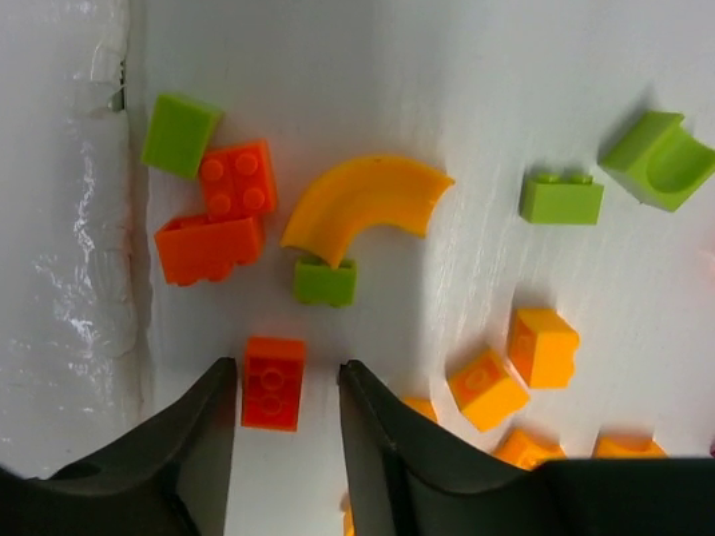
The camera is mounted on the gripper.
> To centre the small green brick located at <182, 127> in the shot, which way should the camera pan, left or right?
Left.
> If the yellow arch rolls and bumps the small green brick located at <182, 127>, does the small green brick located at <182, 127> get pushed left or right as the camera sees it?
Left.
